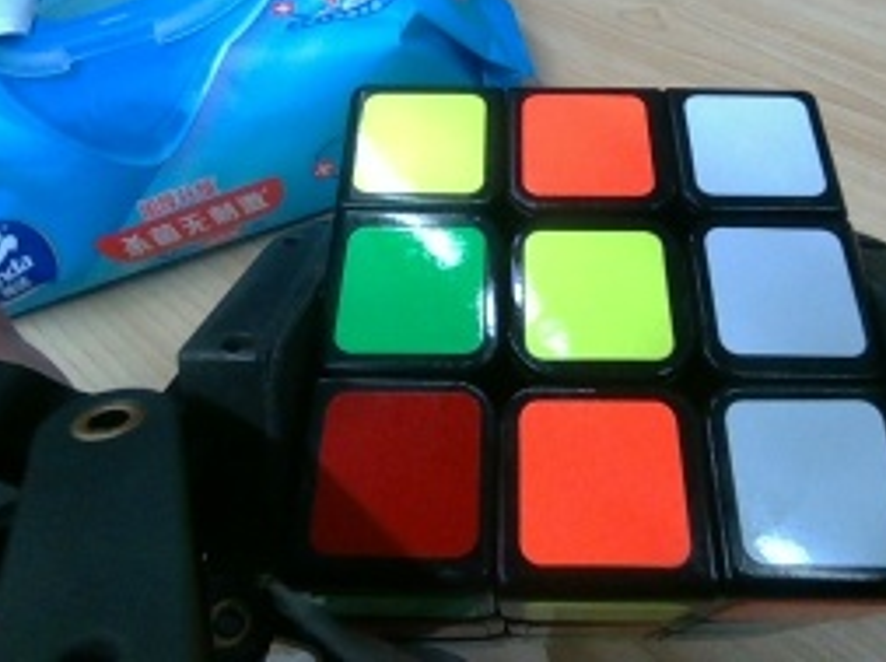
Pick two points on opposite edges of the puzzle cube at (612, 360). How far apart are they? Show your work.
True size ≈ 6.0 cm
Edge pixels: (316, 360), (880, 360)
Apparent size = 880 − 316 = 564 px
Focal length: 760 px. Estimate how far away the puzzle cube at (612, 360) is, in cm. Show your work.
Distance = focal length × true size ÷ apparent size = 760 × 6.0 ÷ 564 = 8.1 cm
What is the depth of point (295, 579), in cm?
7.2
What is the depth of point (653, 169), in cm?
9.4
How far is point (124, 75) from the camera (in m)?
0.220
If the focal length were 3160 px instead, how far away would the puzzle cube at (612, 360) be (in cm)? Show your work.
Distance = focal length × true size ÷ apparent size = 3160 × 6.0 ÷ 564 = 33.6 cm
